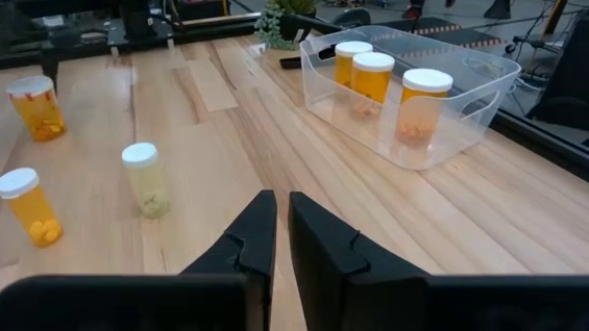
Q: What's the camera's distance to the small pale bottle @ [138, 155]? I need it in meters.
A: approximately 0.27 meters
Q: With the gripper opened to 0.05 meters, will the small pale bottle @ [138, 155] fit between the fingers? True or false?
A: true
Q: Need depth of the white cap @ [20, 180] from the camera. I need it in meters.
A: approximately 0.24 meters
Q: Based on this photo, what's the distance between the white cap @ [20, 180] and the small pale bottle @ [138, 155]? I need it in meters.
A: approximately 0.08 meters
